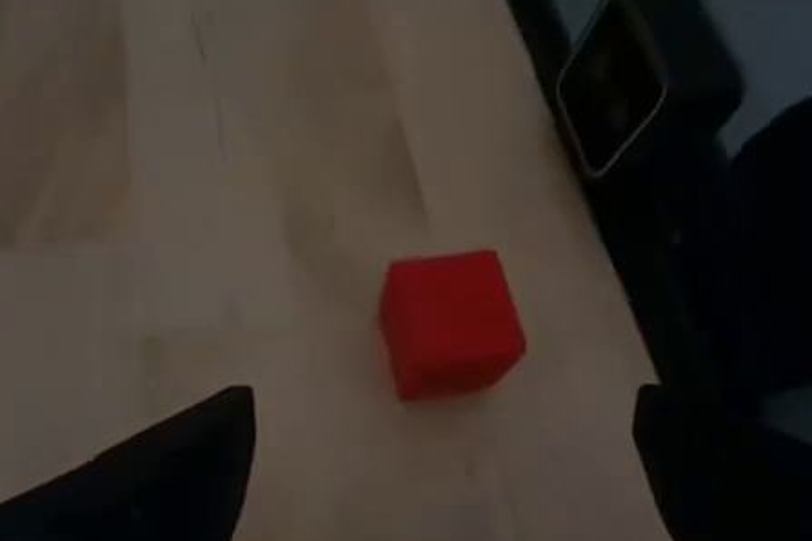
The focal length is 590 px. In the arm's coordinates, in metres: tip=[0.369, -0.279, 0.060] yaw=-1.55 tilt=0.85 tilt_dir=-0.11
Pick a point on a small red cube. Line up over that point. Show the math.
Small red cube: pixel (451, 322)
Where the gripper would land: (405, 482)
Error right in the picture ≈ 0.007 m
Error up in the picture ≈ 0.034 m
Picture right, in the arm's axes = (cos(yaw), sin(yaw)) = (cos(-1.55), sin(-1.55)) = (0.021, -1.000)
Picture up, in the arm's axes = (-sin(yaw), cos(yaw)) = (1.000, 0.021)
Move = error right × picture right + error up × picture up = 0.007 × (0.021, -1.000) + 0.034 × (1.000, 0.021) = (0.034, -0.006) m
Goal = tip + move = (0.369, -0.279) + (0.034, -0.006) = (0.403, -0.285) m
Length of the move = √(0.034² + (-0.006)²) = 0.035 m
Lined up to begin with (within 0.02 m)? 0.035 ≥ 0.02, so no
